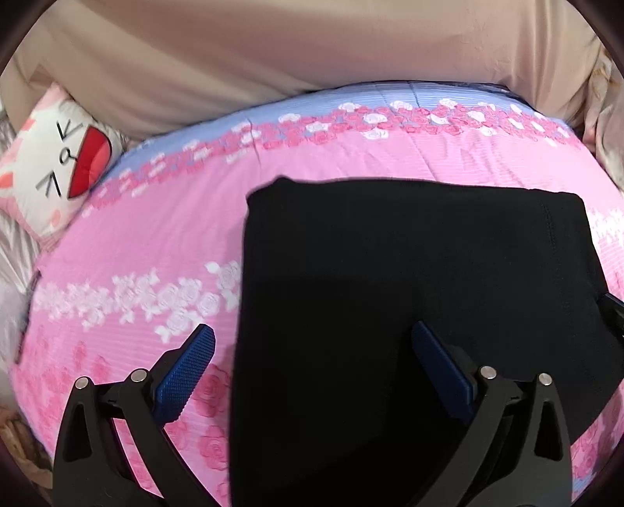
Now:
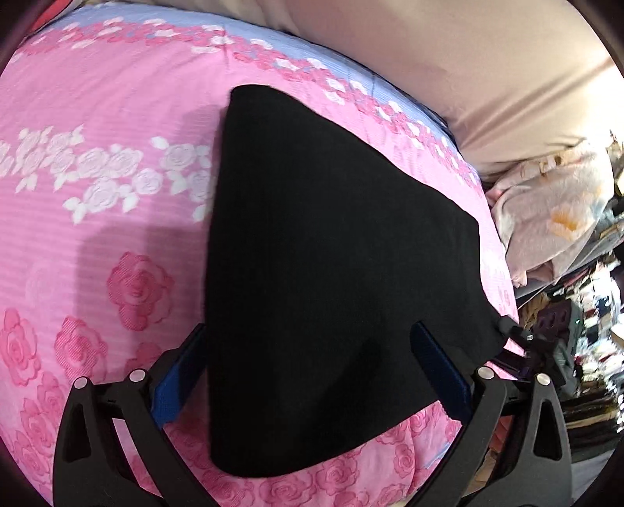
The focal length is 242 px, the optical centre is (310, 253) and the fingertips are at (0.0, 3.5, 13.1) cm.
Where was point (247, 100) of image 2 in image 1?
[258, 207]
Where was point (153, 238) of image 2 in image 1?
[218, 350]
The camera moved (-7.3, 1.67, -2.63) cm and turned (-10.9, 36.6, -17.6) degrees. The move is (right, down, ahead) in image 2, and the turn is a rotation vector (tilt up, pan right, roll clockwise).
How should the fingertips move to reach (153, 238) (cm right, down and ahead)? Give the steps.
Match in image 1: (218, 350)
Lens distortion: significant, but it mostly cancels in the depth
Without the rotation = (218, 350) rotated by (10.9, -36.6, 17.6) degrees = (-94, 263)
Disparity in x = -94 - 153 = -247 px
Pixels from centre = -94 - 310 = -404 px
Depth = (focal length * move right - pixels from centre * move ahead) / disparity = (242 * (-7.3) - (-404) * (-2.63)) / (-247) = (-1766.6 - 1062.52) / (-247) = -2829.12 / (-247) = 11.5 cm
Right of the camera: about -8.8 cm
Down from the camera: about -0.9 cm
From the fingertips = (right, down, depth) - fingertips = (-8.8, -0.9, 11.5) - (0.0, 3.5, 13.1) = (-8.8, -4.4, -1.6) cm
Between the fingers? no
